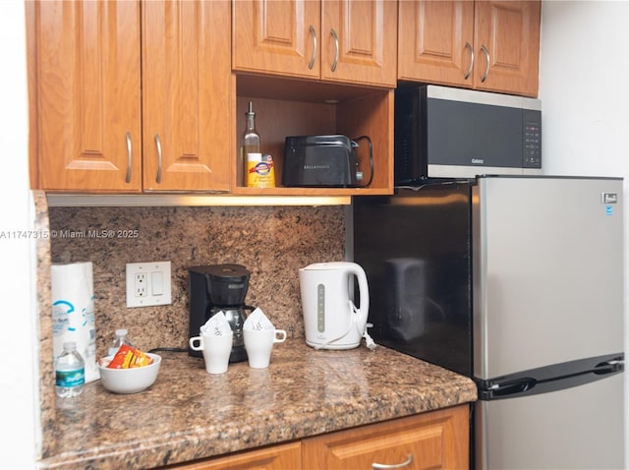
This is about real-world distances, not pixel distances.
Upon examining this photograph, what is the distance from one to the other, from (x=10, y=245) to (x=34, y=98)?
390mm

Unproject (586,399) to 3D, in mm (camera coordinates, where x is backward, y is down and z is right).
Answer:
(-1688, 489, 807)

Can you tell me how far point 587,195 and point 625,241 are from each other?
247 mm

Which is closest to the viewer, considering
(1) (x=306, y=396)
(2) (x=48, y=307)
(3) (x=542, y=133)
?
(2) (x=48, y=307)

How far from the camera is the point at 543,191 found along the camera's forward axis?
1.58 meters

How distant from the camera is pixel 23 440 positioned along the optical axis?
1088 millimetres

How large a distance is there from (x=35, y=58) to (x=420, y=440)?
4.31 ft

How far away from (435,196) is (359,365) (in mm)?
548

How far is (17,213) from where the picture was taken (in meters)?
1.10

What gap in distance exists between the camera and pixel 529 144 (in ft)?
6.38

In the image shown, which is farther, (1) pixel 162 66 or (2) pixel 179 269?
(2) pixel 179 269

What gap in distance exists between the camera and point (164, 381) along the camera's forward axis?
154 cm

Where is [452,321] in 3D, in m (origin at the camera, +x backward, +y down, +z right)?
(-1.60, 0.24, 0.39)

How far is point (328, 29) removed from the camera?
163 cm

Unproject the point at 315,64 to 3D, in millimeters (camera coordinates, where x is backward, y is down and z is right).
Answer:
(-1621, -486, 4)

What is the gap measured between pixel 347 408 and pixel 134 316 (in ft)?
2.50

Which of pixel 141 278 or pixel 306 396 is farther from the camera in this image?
pixel 141 278

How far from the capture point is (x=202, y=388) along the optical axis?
58.1 inches

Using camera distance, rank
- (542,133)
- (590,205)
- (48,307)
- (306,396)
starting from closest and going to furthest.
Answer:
1. (48,307)
2. (306,396)
3. (590,205)
4. (542,133)

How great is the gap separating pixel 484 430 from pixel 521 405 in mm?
128

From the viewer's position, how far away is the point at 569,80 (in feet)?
6.25

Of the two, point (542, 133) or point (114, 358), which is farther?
point (542, 133)

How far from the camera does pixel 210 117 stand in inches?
58.6
